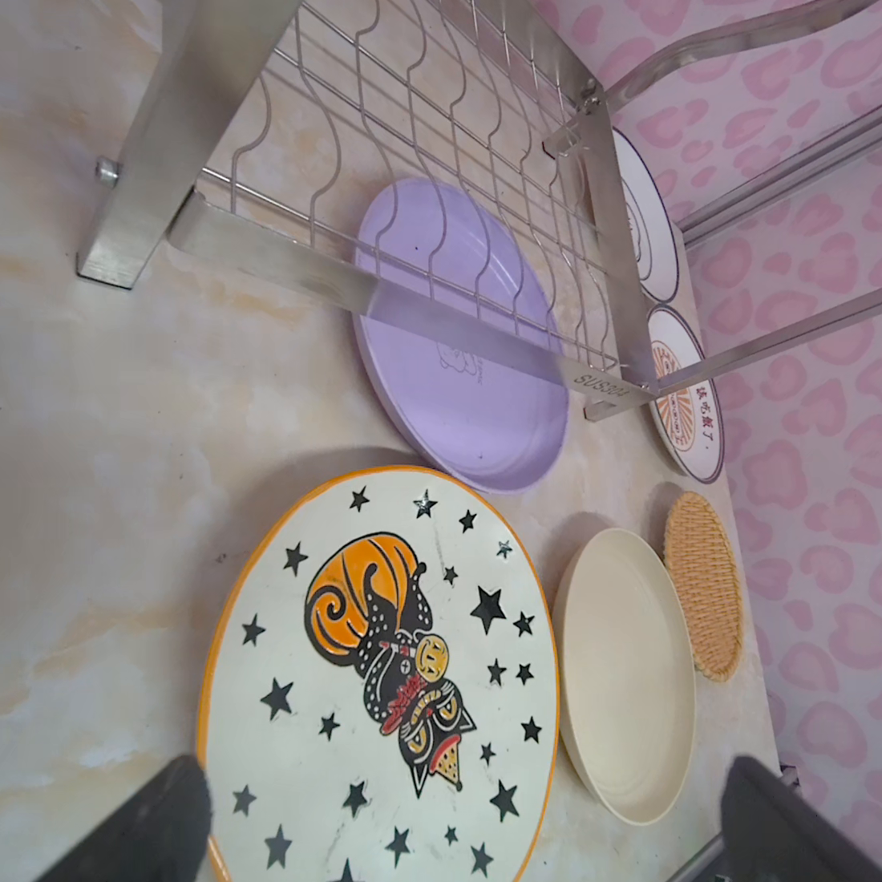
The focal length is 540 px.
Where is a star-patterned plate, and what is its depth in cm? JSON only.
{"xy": [380, 689], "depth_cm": 26.4}
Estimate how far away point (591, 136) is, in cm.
49.6
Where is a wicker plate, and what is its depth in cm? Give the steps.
Pixel: (701, 559)
Edges: (681, 496), (733, 673)
Size in pixels = sqrt((733 - 681)**2 + (673 - 496)**2) = 184 px
True size ~ 17.8 cm
Distance = focal length * true size / size in pixels = 540 * 17.8 / 184 = 52.2 cm
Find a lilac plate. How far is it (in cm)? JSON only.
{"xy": [471, 412], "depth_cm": 36.6}
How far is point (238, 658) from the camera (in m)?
0.211
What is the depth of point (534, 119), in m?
0.512
